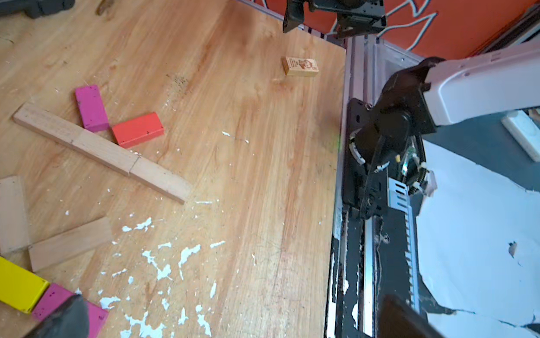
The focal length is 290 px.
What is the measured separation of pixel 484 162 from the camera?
619 mm

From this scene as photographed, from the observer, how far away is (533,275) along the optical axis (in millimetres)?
533

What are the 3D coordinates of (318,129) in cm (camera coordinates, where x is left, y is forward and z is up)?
(-7.8, 49.6, 6.4)

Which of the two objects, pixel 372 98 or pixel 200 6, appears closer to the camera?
pixel 200 6

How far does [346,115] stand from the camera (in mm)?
538

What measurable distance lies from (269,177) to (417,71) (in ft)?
0.74

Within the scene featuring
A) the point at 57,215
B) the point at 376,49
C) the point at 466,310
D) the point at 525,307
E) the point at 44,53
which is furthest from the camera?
the point at 376,49

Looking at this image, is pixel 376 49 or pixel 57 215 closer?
pixel 57 215

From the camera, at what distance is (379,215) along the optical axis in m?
0.46

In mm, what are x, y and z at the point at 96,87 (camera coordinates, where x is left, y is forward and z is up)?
(234, 359, 103)

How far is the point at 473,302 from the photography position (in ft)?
1.53

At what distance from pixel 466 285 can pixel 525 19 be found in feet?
1.62

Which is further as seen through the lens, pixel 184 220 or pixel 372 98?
pixel 372 98

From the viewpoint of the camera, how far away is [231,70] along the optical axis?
47.8 centimetres

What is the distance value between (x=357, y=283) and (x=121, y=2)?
0.55 m

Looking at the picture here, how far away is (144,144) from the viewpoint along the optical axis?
0.37 m

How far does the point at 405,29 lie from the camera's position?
0.67 m

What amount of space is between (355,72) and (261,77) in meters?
0.22

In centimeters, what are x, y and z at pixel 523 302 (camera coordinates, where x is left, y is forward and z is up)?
(-37.0, 50.0, -18.2)

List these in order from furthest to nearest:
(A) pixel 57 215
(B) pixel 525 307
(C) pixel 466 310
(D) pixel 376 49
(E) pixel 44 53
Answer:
(D) pixel 376 49 → (B) pixel 525 307 → (C) pixel 466 310 → (E) pixel 44 53 → (A) pixel 57 215

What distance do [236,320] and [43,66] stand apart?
39.6cm

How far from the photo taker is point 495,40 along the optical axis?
2.151 feet

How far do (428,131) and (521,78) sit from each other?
0.10 metres
